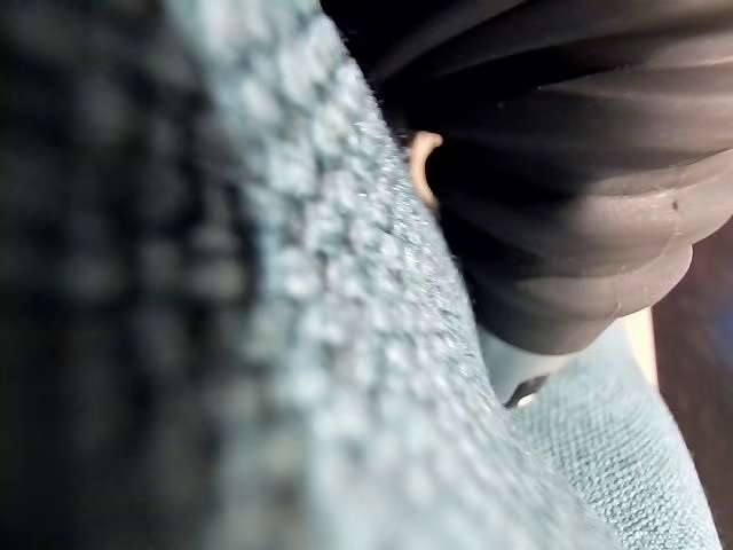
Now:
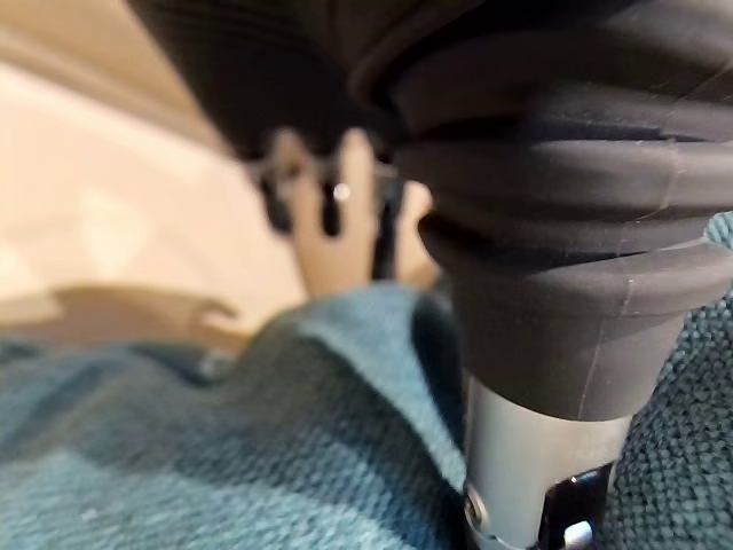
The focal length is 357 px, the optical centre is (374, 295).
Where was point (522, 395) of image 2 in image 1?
on the gripper
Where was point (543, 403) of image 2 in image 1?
on the gripper
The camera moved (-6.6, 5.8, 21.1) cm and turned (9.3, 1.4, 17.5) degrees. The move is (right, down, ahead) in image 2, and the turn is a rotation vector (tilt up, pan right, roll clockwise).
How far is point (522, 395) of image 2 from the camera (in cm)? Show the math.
In image 1: it moves with the camera, so can't triangulate
Depth ~ 6.2 cm
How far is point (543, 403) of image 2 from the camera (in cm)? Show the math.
In image 1: it moves with the camera, so can't triangulate
Depth ~ 6.0 cm
